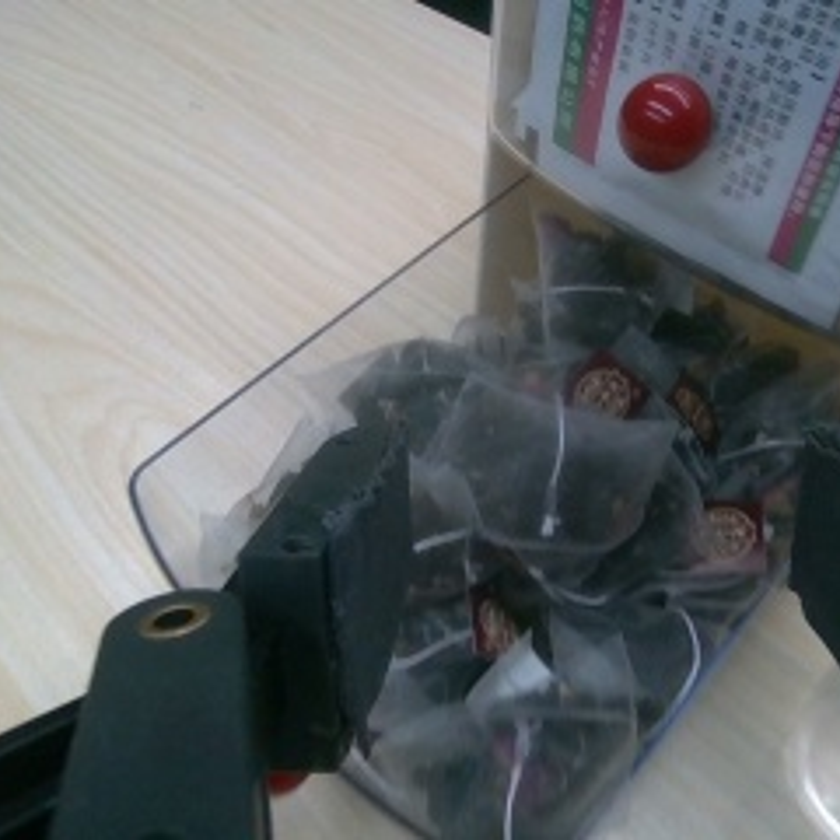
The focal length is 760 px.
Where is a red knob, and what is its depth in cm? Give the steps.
Location: (666, 120)
Opposite edges: (666, 75), (666, 169)
Apparent size = 169 - 75 = 94 px
Physical size: about 1.6 cm
Depth = focal length * physical size / apparent size = 760 * 1.6 / 94 = 12.9 cm
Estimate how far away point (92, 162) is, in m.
0.347
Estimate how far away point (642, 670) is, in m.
0.167
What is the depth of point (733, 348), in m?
0.213
